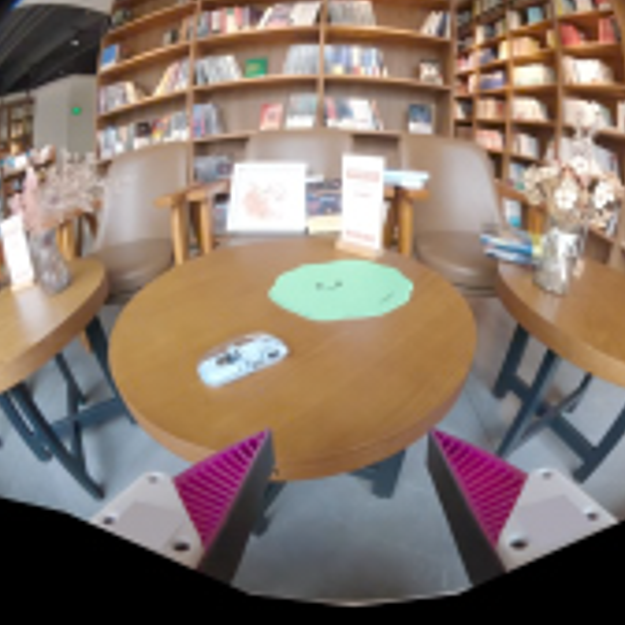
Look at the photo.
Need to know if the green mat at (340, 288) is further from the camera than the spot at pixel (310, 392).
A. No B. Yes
B

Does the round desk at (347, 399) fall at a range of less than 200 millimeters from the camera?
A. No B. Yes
A

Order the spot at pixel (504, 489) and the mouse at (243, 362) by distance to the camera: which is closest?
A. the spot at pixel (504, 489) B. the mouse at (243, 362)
A

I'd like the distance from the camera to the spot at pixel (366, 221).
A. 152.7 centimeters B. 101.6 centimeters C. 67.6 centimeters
C

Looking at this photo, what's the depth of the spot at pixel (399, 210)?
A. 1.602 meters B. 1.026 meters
B

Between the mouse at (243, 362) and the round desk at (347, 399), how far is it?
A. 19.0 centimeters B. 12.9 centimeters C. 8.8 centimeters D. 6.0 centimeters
B

